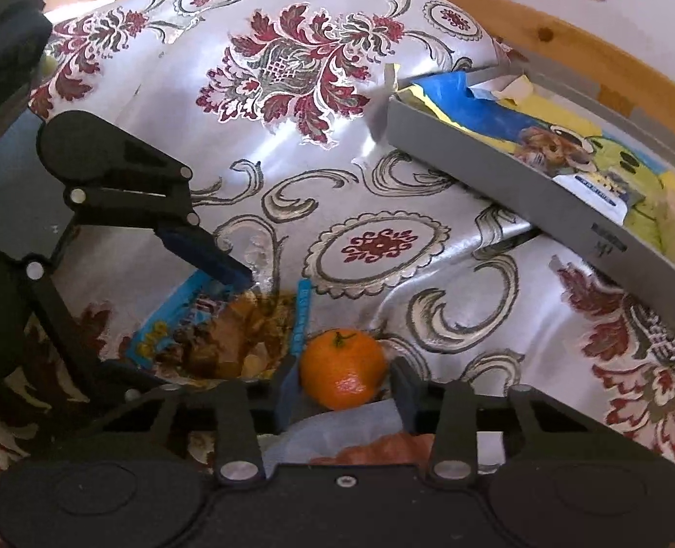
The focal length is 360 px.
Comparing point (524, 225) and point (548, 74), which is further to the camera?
point (548, 74)

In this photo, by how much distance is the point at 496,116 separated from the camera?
298mm

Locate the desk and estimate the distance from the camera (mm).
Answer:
(294, 137), 257 mm

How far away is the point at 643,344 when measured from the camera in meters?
0.139

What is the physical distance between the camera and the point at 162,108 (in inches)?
8.96

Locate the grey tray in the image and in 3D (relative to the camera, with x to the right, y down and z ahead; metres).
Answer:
(513,191), at (0.104, -0.050, 0.195)

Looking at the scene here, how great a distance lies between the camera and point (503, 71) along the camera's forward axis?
32.6cm

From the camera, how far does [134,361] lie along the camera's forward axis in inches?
6.37

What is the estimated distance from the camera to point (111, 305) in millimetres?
174

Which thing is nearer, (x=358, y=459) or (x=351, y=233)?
(x=358, y=459)

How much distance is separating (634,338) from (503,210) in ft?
0.373

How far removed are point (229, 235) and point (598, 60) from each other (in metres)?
0.430

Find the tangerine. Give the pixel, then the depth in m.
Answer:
(344, 367), 0.145 m

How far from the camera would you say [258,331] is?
0.176m

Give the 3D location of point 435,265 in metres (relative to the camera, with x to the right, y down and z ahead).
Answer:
(0.051, -0.004, 0.183)

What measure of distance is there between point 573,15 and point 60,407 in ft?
2.073

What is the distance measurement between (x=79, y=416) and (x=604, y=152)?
46.3 cm

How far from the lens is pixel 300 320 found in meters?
0.171

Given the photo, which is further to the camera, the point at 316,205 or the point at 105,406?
the point at 316,205

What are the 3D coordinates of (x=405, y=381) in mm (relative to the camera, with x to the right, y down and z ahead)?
(22, 35, 114)
